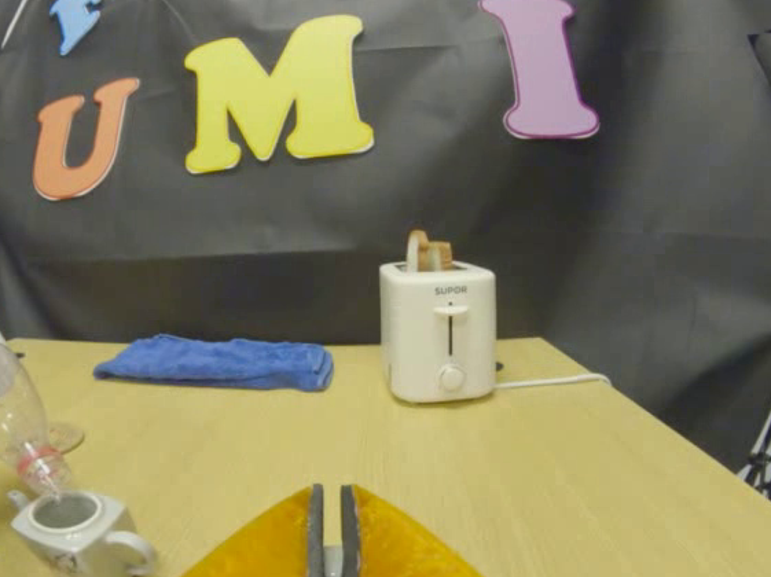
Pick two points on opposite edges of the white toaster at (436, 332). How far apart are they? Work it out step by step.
Actual size ≈ 12.9 cm
Edge pixels: (381, 332), (495, 332)
Size in the image = 495 − 381 = 114 px
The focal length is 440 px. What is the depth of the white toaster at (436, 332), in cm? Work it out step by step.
Depth = focal length × actual size ÷ size in the image = 440 × 12.9 ÷ 114 = 49.8 cm
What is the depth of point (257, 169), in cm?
71.5
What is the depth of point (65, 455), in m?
0.346
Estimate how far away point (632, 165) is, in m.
0.525
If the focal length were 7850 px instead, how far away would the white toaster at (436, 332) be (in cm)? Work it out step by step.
Depth = focal length × actual size ÷ size in the image = 7850 × 12.9 ÷ 114 = 888.3 cm
